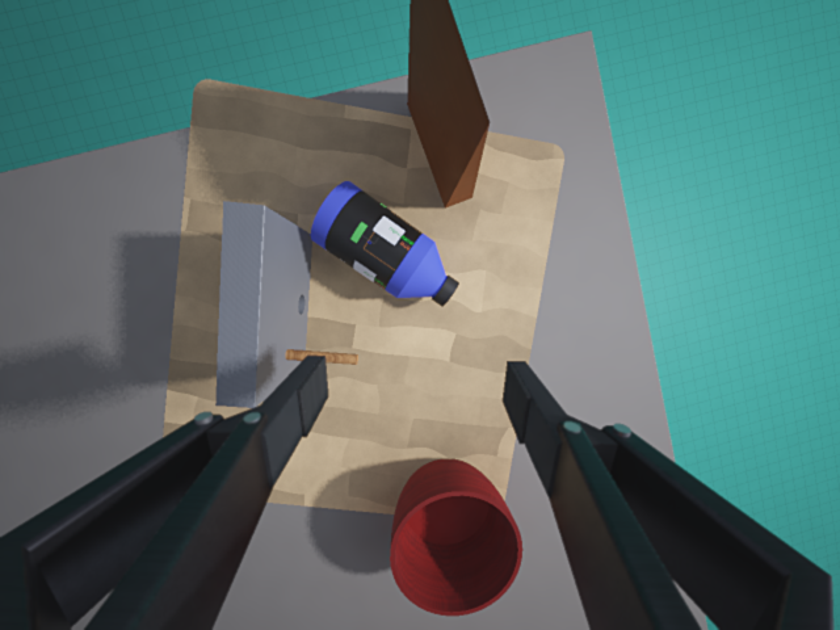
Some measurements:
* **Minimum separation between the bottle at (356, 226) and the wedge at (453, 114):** 1.7 inches
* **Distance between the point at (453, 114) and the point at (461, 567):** 17.0 inches
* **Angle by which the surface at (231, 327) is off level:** 0 deg
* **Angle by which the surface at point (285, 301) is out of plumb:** 0 deg
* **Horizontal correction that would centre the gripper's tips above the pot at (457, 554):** 8.3 inches
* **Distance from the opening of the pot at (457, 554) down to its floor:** 2.7 inches
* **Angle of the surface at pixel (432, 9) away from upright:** 0 deg
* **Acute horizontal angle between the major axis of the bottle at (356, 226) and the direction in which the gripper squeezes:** 33 deg
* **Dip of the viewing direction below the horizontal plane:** 84 deg
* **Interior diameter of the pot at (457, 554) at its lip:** 4.6 inches
